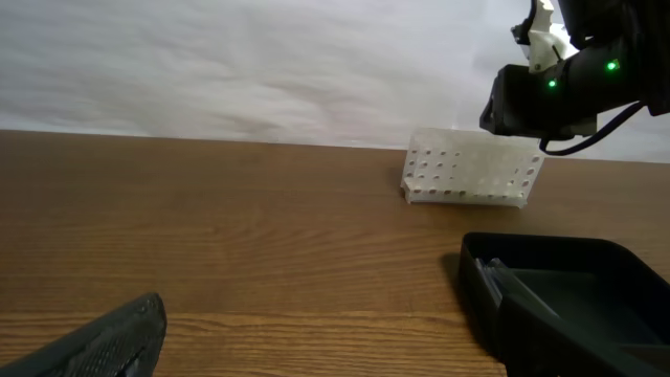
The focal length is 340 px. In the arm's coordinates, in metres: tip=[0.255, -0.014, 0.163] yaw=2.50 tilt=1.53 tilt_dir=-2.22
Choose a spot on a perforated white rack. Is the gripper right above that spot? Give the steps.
Perforated white rack: at (474, 172)
Spot straight below the gripper: below the picture
Gap right in the picture ≈ 0.192 m
Gap up in the picture ≈ 0.369 m
Picture right, in the arm's axes = (cos(yaw), sin(yaw)) = (cos(2.50), sin(2.50)) = (-0.801, 0.598)
Picture up, in the arm's axes = (-sin(yaw), cos(yaw)) = (-0.598, -0.801)
Move = gap right × picture right + gap up × picture up = 0.192 × (-0.801, 0.598) + 0.369 × (-0.598, -0.801) = (-0.374, -0.181) m
New position = tip + move = (0.255, -0.014) + (-0.374, -0.181) = (-0.119, -0.195) m
Length of the move = √((-0.374)² + (-0.181)²) = 0.415 m
Lined up (within 0.02 m)? 0.415 ≥ 0.02, so no
